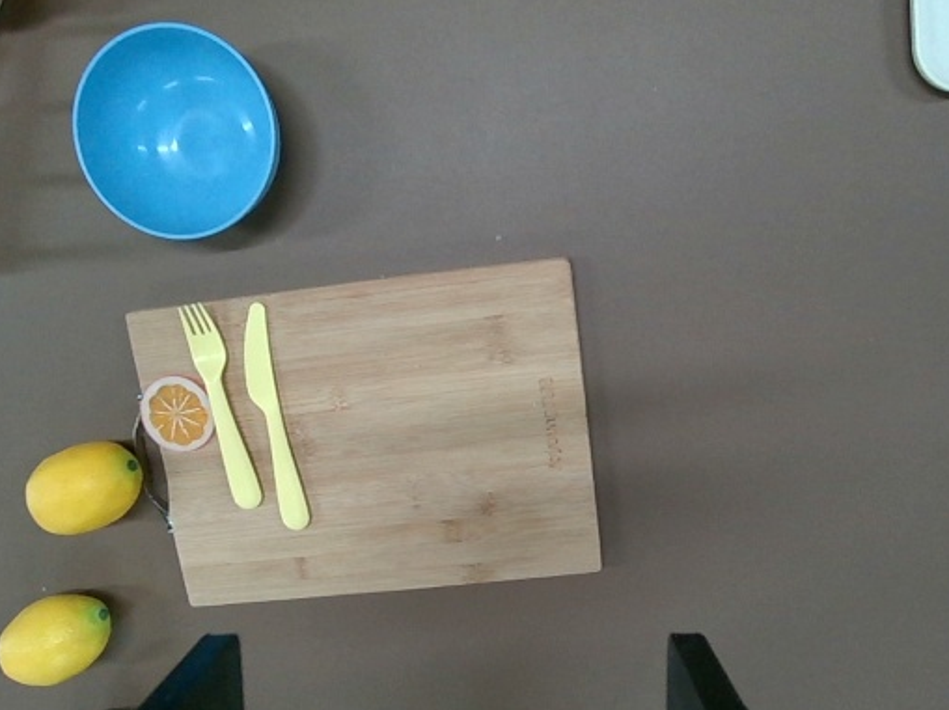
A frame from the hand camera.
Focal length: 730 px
<question>tool tip to the orange at column 174, row 407, distance please
a. 445 millimeters
b. 630 millimeters</question>
<answer>a</answer>
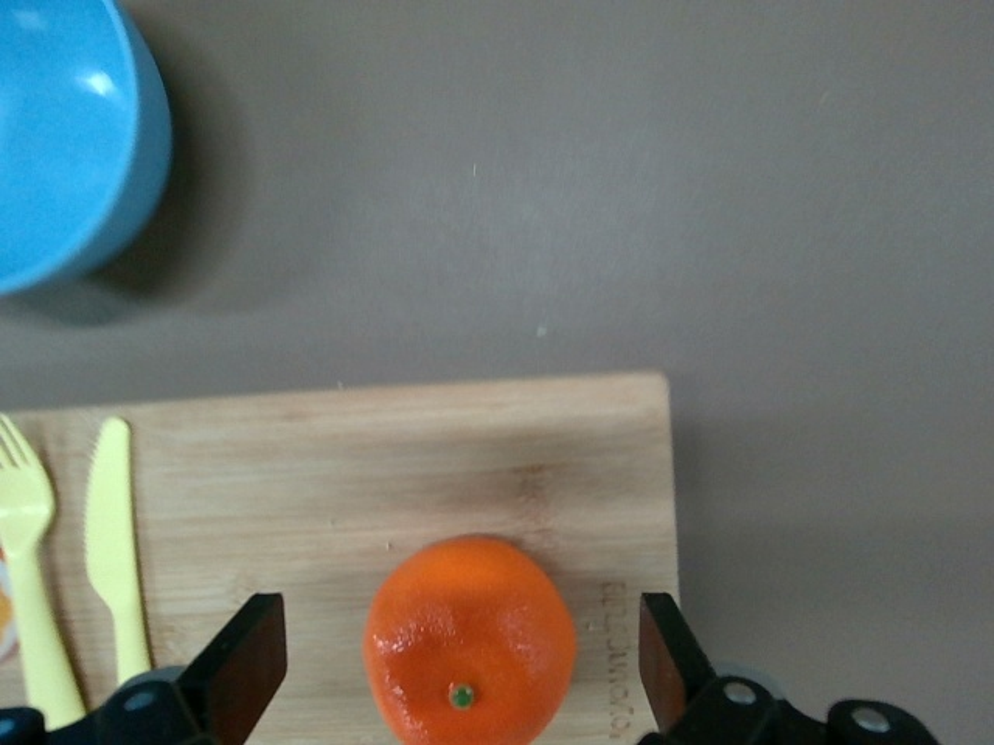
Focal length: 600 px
<question>tool tip to the orange, distance please
a. 68 millimeters
b. 41 millimeters</question>
<answer>b</answer>
